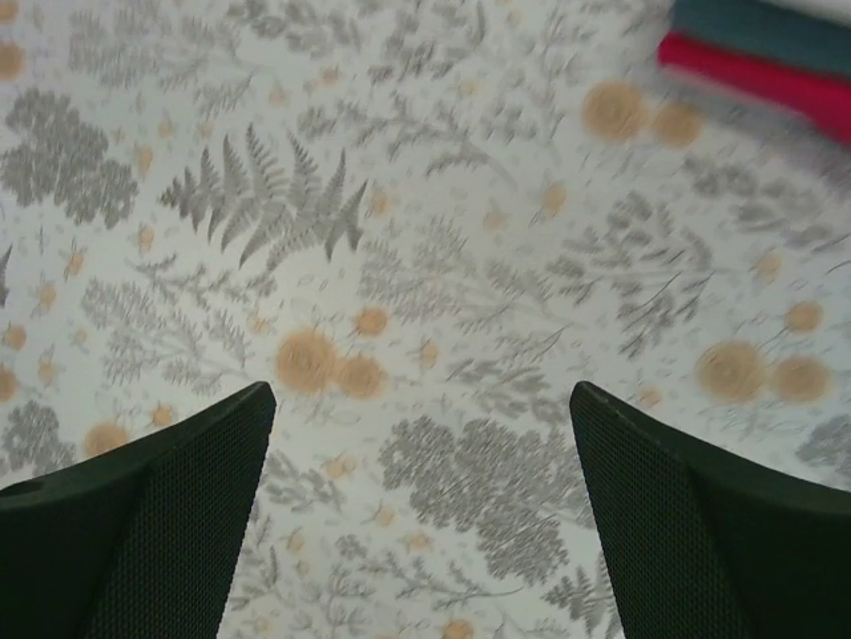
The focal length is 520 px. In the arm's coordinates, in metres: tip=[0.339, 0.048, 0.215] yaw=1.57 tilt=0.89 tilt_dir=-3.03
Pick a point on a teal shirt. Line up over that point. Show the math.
Teal shirt: pixel (765, 29)
Spot straight below the gripper: (469, 357)
Gap right in the picture ~ 0.148 m
Gap up in the picture ~ 0.163 m
Picture right, in the arm's axes = (cos(yaw), sin(yaw)) = (cos(1.57), sin(1.57)) = (0.001, 1.000)
Picture up, in the arm's axes = (-sin(yaw), cos(yaw)) = (-1.000, 0.001)
Move = gap right * picture right + gap up * picture up = 0.148 * (0.001, 1.000) + 0.163 * (-1.000, 0.001) = (-0.163, 0.148) m
Target = tip + move = (0.339, 0.048) + (-0.163, 0.148) = (0.176, 0.196) m
Length of the move = sqrt((-0.163)**2 + 0.148**2) = 0.220 m
Lined up before the move (within 0.02 m)? 0.220 >= 0.02, so no
